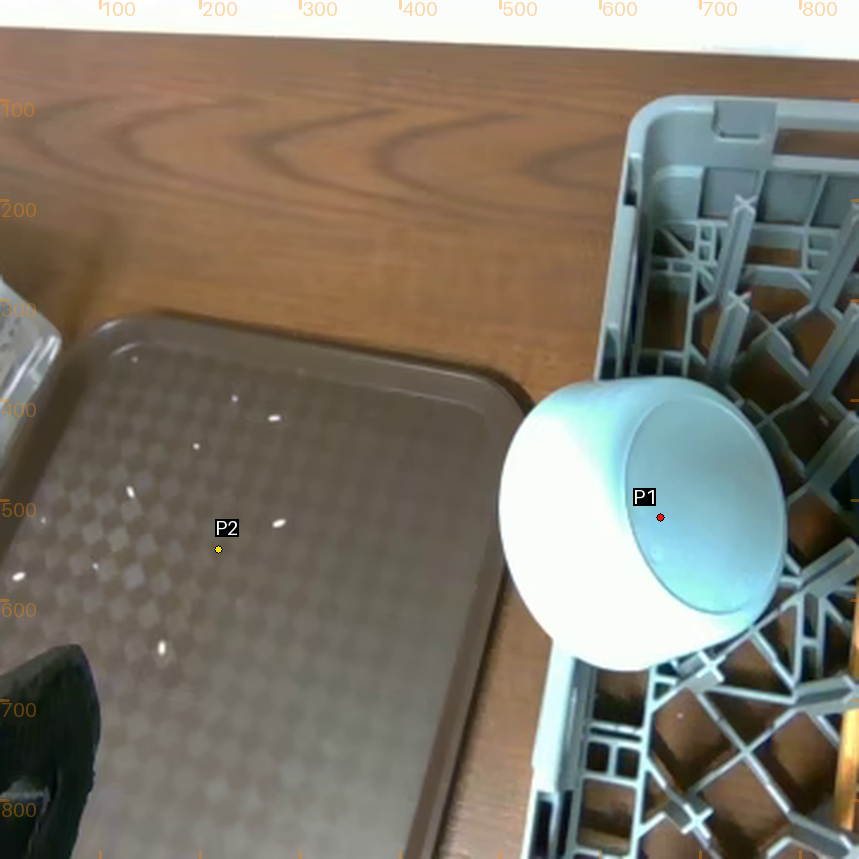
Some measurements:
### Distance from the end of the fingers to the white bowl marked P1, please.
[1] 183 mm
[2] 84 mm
1

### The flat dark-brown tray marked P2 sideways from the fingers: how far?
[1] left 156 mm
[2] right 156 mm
1

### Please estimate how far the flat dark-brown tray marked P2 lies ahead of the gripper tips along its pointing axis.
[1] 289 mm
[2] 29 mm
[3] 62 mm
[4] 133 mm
1

